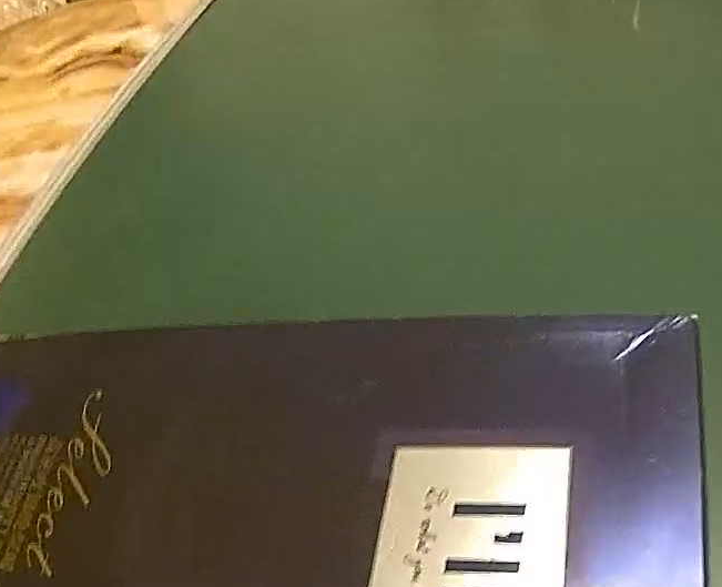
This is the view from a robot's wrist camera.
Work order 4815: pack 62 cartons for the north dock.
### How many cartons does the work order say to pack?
The work order says to pack 62 cartons.

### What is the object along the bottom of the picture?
It is a dark, glossy box or case with gold script and a pale label on it.

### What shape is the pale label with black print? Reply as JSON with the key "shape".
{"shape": "rectangle"}

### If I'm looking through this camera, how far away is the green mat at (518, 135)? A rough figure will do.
It's about 18 inches away.

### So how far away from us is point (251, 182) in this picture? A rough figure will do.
About 19 inches from the camera.

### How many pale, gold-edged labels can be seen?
One such label can be seen.

